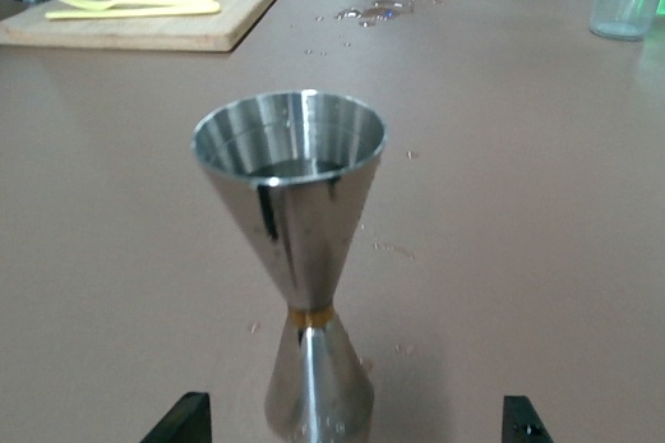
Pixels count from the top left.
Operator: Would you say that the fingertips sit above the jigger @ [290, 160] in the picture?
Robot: No.
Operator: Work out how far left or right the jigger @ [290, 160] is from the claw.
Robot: 1.8 centimeters left.
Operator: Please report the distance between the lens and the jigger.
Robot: 14.0 centimeters.
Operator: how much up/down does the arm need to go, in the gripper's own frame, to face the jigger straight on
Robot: 8.0 centimeters up.
